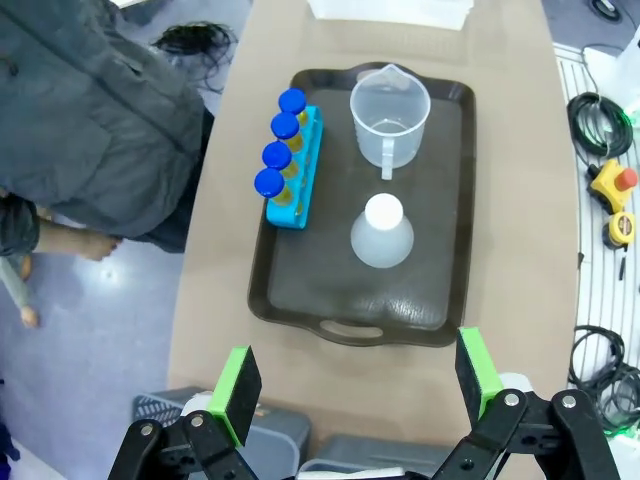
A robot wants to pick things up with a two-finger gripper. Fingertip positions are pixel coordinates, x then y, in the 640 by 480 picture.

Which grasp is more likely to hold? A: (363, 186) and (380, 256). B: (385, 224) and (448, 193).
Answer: A

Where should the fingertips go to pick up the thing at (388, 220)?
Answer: [[351, 226], [414, 205]]

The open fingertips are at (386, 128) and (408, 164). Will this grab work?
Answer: Yes

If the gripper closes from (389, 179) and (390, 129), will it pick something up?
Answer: Yes

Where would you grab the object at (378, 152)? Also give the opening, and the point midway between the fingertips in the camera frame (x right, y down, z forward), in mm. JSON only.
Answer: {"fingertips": [[380, 177], [385, 127]], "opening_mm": 68, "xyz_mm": [74, -114, 427]}

